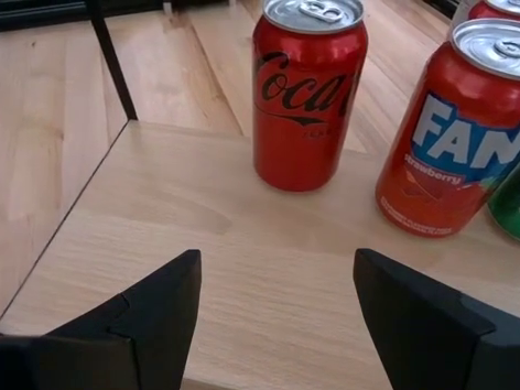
- Should you shift left or right to be lined up with the red Coca-Cola can near (x=311, y=38)? Reply in plain English.
- From what I can see, right.
- quick check: the soda can near (x=495, y=86) left or right of the tool tip
Reply in plain English.
- Easy: right.
- Find the depth of the soda can near (x=495, y=86). Reply in plain English.
- Roughly 157 mm from the viewpoint.
